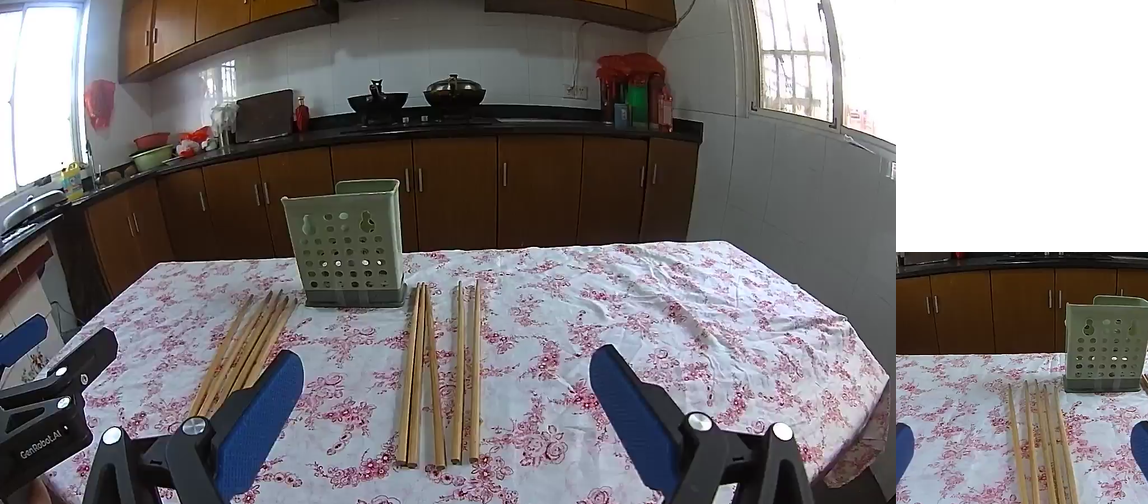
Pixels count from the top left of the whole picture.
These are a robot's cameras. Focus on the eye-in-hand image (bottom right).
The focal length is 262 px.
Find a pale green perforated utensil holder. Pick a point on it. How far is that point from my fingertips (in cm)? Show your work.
Where the fingertips would meet: at (1023, 421), depth ~ 13.1 cm
Pale green perforated utensil holder: at (1106, 344), depth ~ 36.8 cm
Ahead = object depth - fingertip depth = 36.8 - 13.1 = 23.7 cm
Right of the fingertips ~ 12.1 cm
Down from the fingertips ~ -4.8 cm
Total distance = sqrt(ahead**2 + right**2 + down**2) = sqrt(23.7**2 + 12.1**2 + (-4.8)**2) = 27.0 cm
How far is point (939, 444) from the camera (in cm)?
29.8
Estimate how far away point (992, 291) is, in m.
1.500
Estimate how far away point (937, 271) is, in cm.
146.3
